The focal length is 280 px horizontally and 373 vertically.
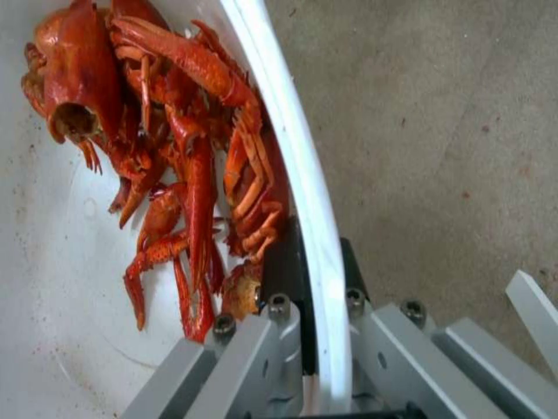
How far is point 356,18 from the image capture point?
2.206ft

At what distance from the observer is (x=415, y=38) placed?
63.7 centimetres

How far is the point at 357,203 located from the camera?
2.385ft

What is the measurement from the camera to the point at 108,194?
174mm

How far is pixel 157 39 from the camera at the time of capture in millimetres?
123

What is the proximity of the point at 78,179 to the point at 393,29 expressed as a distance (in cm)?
68.0

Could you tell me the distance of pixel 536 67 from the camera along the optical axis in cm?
57.6

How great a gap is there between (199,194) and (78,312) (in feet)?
0.37

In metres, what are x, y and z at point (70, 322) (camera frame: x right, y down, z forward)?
(-0.134, 0.054, 0.179)

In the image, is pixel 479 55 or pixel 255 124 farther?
pixel 479 55

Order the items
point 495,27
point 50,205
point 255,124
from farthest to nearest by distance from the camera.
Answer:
point 495,27 > point 50,205 > point 255,124

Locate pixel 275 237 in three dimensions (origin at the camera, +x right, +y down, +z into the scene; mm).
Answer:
(-2, 10, 132)

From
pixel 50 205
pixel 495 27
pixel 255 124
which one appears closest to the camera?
pixel 255 124

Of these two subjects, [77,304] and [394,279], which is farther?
[394,279]

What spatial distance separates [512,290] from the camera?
0.62m

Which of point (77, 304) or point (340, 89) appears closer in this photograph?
point (77, 304)

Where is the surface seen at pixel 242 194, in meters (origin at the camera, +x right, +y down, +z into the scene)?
(-0.017, -0.005, 0.131)

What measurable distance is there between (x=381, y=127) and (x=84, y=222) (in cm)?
64.5

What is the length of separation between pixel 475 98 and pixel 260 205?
0.67 meters

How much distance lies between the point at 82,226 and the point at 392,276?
0.69 metres

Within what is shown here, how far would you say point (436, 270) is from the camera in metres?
0.69

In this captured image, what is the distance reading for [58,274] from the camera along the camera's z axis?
17.8 centimetres

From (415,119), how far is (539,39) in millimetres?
246
